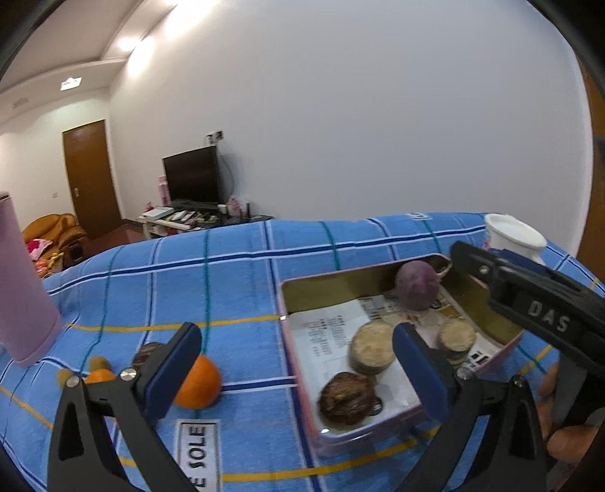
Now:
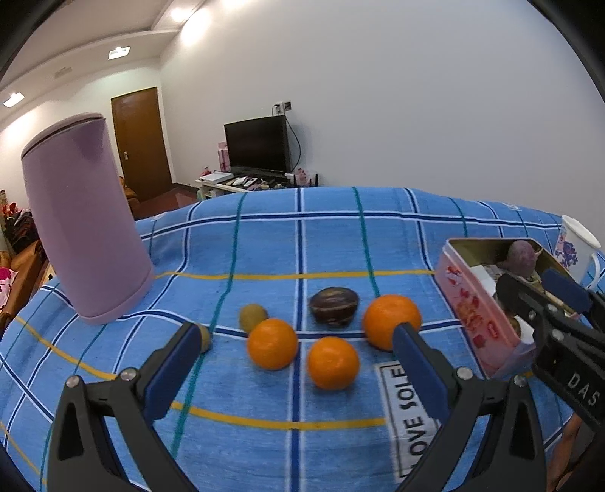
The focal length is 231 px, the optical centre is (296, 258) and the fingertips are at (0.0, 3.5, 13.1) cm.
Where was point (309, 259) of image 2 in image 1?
[157, 311]
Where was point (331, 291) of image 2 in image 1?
[148, 347]
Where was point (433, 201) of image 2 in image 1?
[294, 232]
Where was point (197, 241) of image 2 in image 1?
[85, 296]
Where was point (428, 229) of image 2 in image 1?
[284, 266]
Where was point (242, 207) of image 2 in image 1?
[114, 263]
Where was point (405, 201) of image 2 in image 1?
[257, 237]
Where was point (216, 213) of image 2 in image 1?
[96, 269]
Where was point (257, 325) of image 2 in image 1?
[92, 374]
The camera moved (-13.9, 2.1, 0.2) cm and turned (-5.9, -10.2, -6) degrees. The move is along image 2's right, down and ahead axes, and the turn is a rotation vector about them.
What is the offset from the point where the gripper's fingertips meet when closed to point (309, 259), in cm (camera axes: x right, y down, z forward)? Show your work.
Same point in image 1: (157, 311)
Lens distortion: too large to triangulate
Depth ≈ 26.2 cm
Right of the camera = (x - centre x) · depth / focal length = (309 - 296) · 26.2 / 231 = 1.5 cm
Down from the camera = (y - centre y) · depth / focal length = (259 - 258) · 26.2 / 231 = 0.1 cm
From the fingertips = (right, down, depth) - fingertips = (1.5, 0.1, 26.2) - (0.0, 3.5, 13.1) = (1.5, -3.4, 13.1) cm
Between the fingers? no
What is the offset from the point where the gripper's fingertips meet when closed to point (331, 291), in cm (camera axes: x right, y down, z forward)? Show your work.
Same point in image 1: (148, 347)
Lens distortion: too large to triangulate
Depth ≈ 19.5 cm
Right of the camera = (x - centre x) · depth / focal length = (331 - 296) · 19.5 / 231 = 3.0 cm
Down from the camera = (y - centre y) · depth / focal length = (291 - 258) · 19.5 / 231 = 2.8 cm
From the fingertips = (right, down, depth) - fingertips = (3.0, 2.8, 19.5) - (0.0, 3.5, 13.1) = (3.0, -0.7, 6.4) cm
Between the fingers? no
